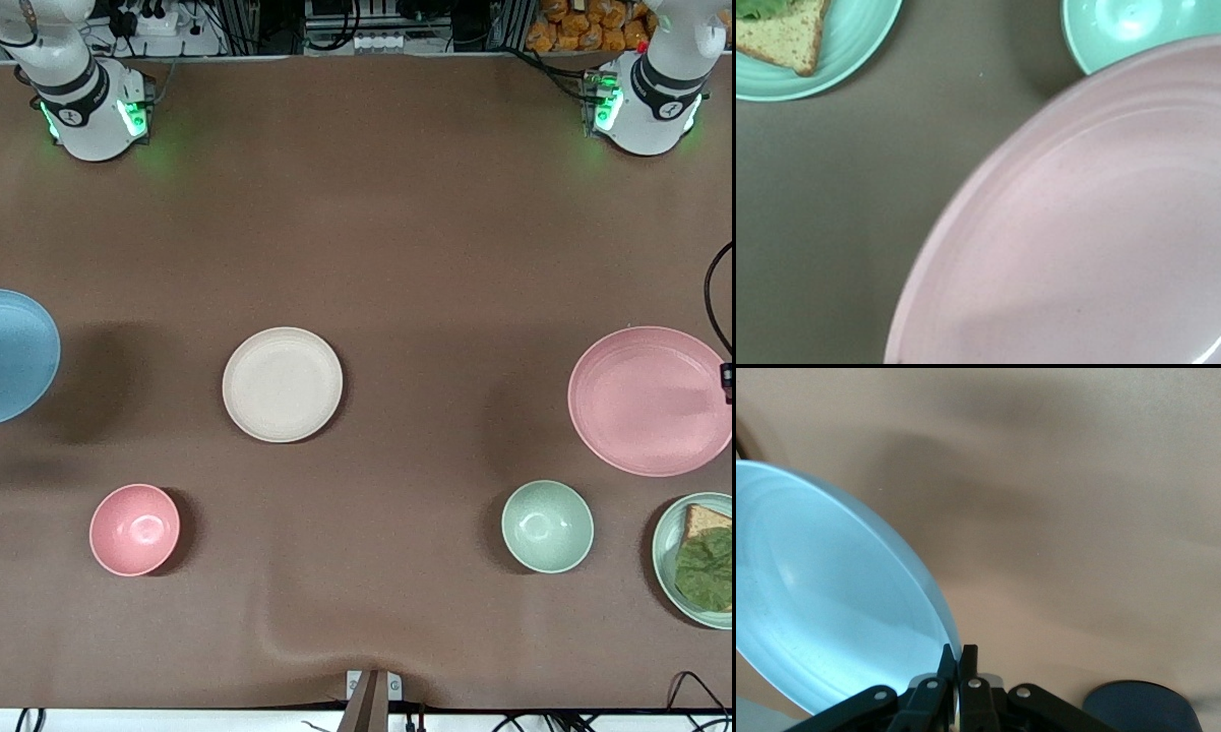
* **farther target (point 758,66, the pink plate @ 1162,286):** Point 758,66.
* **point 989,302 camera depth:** 17.2 centimeters.
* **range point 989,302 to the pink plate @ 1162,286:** 6.1 centimeters.
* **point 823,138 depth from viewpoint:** 40.7 centimeters.
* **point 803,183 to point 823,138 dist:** 3.7 centimeters.
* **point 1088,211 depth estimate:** 17.3 centimeters.
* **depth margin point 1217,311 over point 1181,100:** 3.7 centimeters.
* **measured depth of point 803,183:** 41.0 centimeters.
